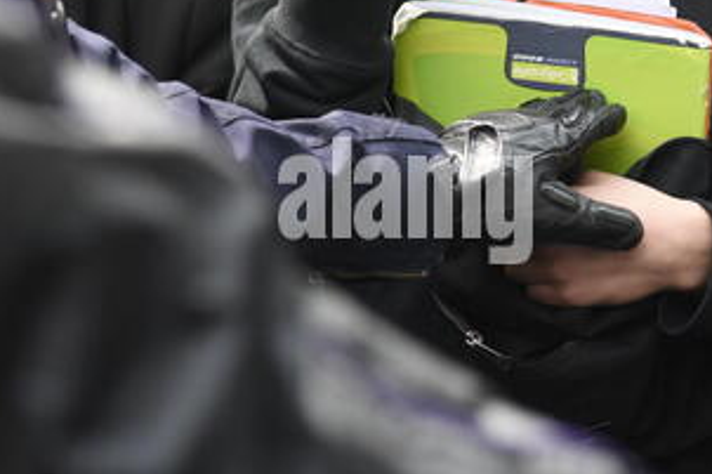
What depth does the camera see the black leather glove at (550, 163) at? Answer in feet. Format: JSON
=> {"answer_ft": 4.9}
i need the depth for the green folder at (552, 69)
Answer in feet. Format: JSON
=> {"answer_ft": 5.2}
